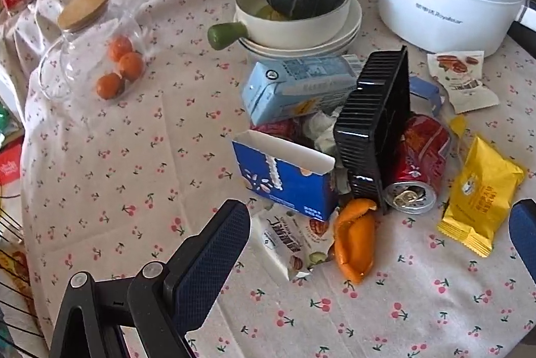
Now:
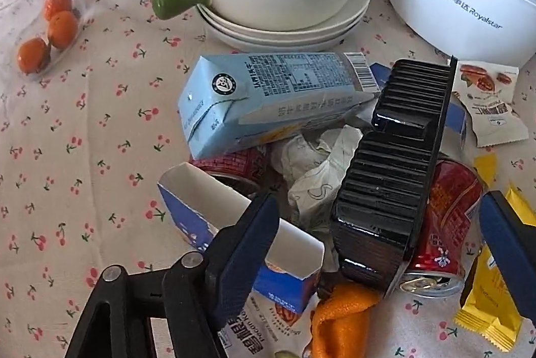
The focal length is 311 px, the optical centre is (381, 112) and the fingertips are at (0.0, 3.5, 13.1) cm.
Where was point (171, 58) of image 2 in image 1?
[224, 77]
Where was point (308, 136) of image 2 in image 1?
[326, 111]
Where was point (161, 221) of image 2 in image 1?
[229, 179]
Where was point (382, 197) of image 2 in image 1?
[357, 119]
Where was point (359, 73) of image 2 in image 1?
[352, 66]
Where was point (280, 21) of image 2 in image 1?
[299, 42]
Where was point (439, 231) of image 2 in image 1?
[416, 161]
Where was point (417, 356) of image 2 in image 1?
[414, 261]
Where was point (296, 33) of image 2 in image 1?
[312, 49]
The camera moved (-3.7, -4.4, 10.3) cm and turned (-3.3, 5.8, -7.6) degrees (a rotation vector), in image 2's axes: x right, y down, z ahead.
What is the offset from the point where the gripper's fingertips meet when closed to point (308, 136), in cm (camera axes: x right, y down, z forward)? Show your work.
Match in image 1: (326, 111)
Lens distortion: small
Corrected for the turn = (326, 111) rotated by (3.3, -5.8, 7.6) degrees = (295, 83)
Parallax in y = 83 - 136 = -53 px
Pixels from centre = 83 - 112 = -29 px
Depth = (focal length * move down - pixels from centre * move ahead) / parallax = (311 * (-4.4) - (-29) * 10.3) / (-53) = (-1368.4 - (-298.7)) / (-53) = -1069.7 / (-53) = 20.2 cm
Right of the camera = (x - centre x) * depth / focal length = (308 - 381) * 20.2 / 311 = -4.7 cm
Down from the camera = (y - centre y) * depth / focal length = (136 - 112) * 20.2 / 311 = 1.6 cm
From the fingertips = (right, down, depth) - fingertips = (-4.7, 1.6, 20.2) - (0.0, 3.5, 13.1) = (-4.7, -1.9, 7.1) cm
Between the fingers? no
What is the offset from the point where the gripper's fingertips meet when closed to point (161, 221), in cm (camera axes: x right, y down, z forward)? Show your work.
Match in image 1: (229, 179)
Lens distortion: too large to triangulate
Depth: about 15.9 cm
Right of the camera: about -14.7 cm
Down from the camera: about 7.2 cm
From the fingertips = (right, down, depth) - fingertips = (-14.7, 7.2, 15.9) - (0.0, 3.5, 13.1) = (-14.7, 3.7, 2.8) cm
Between the fingers? no
